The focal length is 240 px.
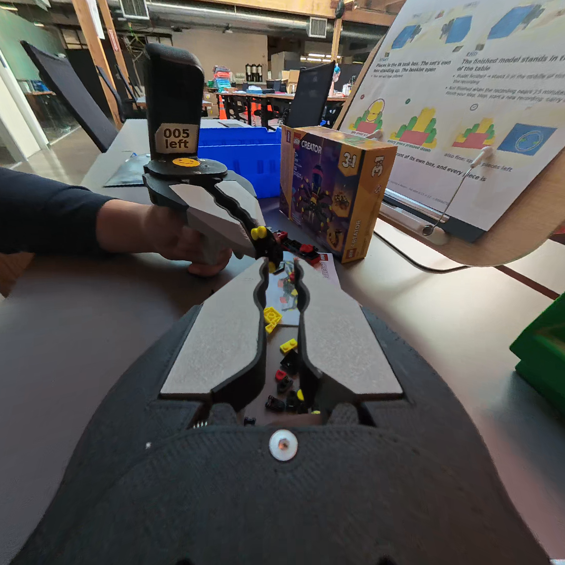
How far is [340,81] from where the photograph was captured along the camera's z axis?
15.313ft

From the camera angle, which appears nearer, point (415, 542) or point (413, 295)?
point (415, 542)

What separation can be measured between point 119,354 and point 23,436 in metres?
0.070

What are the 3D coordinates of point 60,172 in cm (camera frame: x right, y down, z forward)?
(-291.8, -144.6, 311.9)

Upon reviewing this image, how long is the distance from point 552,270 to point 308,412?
1.335ft

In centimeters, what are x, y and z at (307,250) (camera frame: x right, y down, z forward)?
(3.2, -4.2, 31.2)

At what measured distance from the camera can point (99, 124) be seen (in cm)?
97.7

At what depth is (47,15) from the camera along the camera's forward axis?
4764 millimetres

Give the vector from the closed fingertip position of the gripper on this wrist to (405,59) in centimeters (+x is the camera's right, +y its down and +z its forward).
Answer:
(16.6, -28.7, 16.6)

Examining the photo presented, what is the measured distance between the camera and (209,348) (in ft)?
0.251

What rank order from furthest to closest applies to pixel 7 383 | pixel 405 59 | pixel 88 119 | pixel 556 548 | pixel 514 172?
pixel 88 119, pixel 405 59, pixel 514 172, pixel 7 383, pixel 556 548

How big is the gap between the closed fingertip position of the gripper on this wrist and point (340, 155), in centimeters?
18.7

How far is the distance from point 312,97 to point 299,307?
1.698 metres

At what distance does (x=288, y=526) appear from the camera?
0.040 m

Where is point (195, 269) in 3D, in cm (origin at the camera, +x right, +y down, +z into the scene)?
(-10.0, -1.4, 27.3)

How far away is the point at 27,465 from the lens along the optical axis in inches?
5.79

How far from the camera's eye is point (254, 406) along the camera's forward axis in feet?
0.587

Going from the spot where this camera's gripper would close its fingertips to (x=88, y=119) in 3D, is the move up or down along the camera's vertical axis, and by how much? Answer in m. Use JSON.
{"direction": "up", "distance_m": 0.590}

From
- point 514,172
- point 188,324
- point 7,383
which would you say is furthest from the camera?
point 514,172

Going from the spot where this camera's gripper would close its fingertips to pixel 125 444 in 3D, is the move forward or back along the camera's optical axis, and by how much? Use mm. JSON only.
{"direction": "back", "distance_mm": 100}

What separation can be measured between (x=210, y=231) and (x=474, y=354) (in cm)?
25.8

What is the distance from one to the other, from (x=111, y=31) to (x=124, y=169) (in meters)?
6.795

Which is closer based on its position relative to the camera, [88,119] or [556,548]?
[556,548]

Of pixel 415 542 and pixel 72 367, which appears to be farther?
pixel 72 367

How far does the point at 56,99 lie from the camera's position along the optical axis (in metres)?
4.649

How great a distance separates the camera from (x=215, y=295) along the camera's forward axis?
0.101m

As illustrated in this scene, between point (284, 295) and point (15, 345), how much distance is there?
25.2 cm
